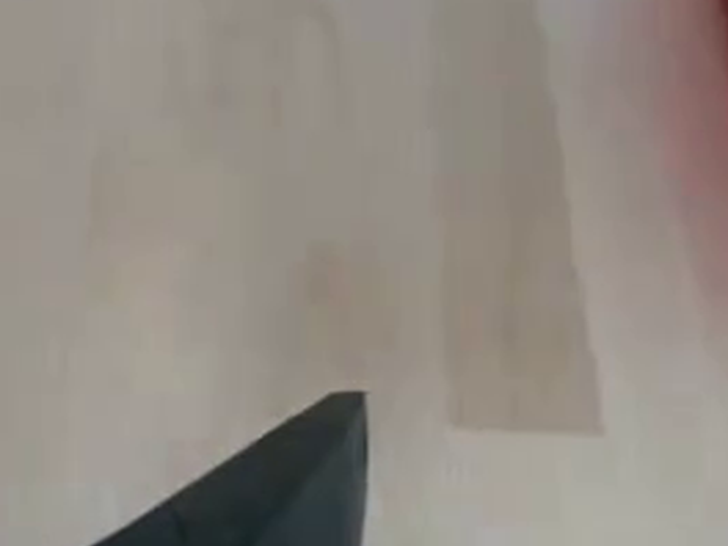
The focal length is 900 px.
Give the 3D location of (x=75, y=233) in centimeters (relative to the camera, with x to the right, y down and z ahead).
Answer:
(-6.6, -0.9, 22.0)

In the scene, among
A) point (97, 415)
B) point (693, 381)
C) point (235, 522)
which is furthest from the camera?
point (693, 381)

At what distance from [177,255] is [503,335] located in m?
0.090

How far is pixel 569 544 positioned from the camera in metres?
0.226

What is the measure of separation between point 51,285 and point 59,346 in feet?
0.048

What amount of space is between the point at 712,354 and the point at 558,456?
0.074m

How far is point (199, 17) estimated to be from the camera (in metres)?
0.263

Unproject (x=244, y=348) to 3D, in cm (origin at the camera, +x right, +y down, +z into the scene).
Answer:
(-2.8, 1.8, 22.0)

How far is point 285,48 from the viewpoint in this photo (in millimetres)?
269

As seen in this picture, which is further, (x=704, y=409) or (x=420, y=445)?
(x=704, y=409)

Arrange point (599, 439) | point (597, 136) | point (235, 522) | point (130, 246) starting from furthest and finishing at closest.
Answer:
point (597, 136), point (599, 439), point (130, 246), point (235, 522)

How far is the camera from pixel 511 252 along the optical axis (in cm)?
26.5

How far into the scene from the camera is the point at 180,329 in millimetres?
217

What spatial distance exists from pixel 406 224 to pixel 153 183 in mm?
69

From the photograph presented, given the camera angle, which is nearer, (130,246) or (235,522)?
(235,522)

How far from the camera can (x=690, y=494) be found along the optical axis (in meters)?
0.247

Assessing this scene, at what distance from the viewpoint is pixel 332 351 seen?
229mm

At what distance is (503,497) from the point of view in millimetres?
226

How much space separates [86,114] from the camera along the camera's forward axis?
0.235 meters

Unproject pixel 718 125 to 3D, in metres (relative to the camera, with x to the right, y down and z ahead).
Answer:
(0.137, -0.057, 0.331)

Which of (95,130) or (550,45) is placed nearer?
(95,130)

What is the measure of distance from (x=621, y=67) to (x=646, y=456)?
0.151 meters

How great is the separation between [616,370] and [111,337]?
140 mm
